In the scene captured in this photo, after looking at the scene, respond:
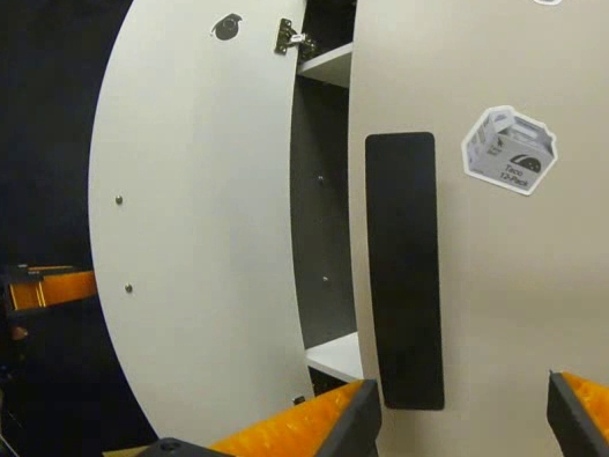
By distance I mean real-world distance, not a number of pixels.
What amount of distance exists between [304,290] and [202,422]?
0.245 meters

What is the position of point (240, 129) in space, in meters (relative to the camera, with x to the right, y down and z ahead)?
(-0.082, -0.128, 0.423)

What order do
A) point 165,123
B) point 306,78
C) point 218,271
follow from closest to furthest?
1. point 165,123
2. point 218,271
3. point 306,78

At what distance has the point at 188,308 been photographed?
0.394 meters

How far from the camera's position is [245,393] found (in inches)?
16.81

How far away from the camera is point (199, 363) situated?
15.63 inches

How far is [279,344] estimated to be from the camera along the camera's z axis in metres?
0.456

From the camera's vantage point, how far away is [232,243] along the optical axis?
0.425m

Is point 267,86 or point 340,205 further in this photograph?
point 340,205

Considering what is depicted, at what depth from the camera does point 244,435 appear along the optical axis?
106 millimetres

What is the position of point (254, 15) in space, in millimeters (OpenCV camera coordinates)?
(-96, -303, 412)

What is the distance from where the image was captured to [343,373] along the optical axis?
41.3 centimetres

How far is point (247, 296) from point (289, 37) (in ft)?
1.226

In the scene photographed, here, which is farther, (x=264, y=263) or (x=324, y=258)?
(x=324, y=258)

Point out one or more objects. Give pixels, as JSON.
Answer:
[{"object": "long dark handle", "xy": [405, 271]}]

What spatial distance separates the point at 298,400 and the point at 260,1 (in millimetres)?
604

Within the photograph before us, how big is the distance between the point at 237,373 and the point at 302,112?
0.379 metres

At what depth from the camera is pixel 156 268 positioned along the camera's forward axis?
373 mm
